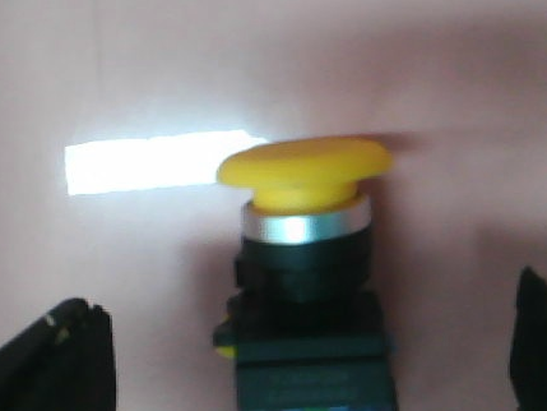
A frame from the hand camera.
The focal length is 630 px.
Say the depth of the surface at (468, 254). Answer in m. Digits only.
0.161
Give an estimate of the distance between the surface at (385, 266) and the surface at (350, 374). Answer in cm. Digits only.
3.9
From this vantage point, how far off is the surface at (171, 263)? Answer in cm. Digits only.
16.6
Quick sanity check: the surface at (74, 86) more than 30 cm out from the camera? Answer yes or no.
No.
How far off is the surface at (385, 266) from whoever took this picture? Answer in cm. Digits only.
16.2
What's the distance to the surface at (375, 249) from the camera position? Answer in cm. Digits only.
16.1
